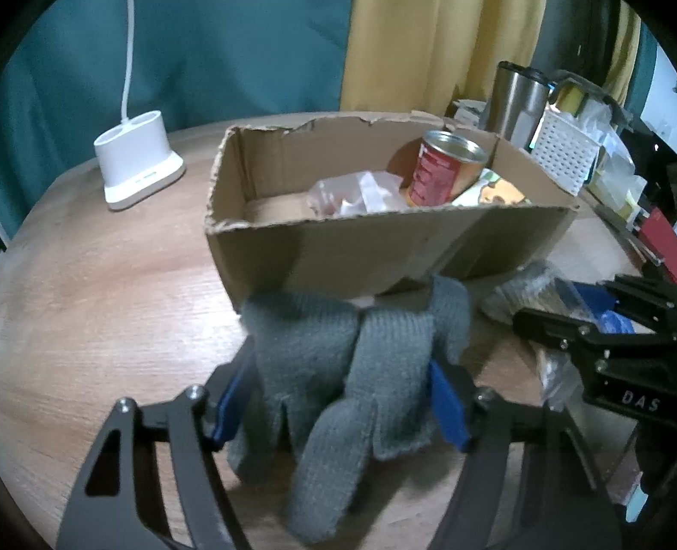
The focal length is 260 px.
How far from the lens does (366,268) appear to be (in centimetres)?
12.6

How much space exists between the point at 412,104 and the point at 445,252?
45.1 centimetres

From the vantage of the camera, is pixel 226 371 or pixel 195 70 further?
pixel 195 70

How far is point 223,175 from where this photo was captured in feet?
0.429

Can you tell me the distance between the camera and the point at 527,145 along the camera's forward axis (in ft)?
0.937

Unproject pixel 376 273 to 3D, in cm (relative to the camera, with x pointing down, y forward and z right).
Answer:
(-0.1, 13.1, 1.9)

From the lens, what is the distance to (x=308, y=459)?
7.8 cm

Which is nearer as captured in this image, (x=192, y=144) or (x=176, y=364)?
(x=176, y=364)

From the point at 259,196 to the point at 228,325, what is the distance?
113mm

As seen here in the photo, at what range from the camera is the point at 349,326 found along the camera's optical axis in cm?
10.0

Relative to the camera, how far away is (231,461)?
0.271 ft

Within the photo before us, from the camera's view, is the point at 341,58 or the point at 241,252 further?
the point at 341,58

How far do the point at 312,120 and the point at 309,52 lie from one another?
0.282 m

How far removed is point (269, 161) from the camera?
184 millimetres

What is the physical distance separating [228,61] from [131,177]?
0.791 feet

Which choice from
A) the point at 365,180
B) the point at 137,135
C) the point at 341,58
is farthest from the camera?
the point at 341,58

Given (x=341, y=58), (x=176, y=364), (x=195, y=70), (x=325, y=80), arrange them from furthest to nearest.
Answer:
1. (x=325, y=80)
2. (x=341, y=58)
3. (x=195, y=70)
4. (x=176, y=364)

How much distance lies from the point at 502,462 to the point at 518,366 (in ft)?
0.373

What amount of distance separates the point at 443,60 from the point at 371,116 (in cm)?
20.7

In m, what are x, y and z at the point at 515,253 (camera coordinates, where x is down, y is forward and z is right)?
(-0.015, 0.156, 0.126)

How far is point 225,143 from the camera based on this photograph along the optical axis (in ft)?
0.457

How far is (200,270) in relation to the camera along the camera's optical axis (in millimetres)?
163

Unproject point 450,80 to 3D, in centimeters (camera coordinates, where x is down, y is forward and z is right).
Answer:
(-41.1, 40.4, 23.6)
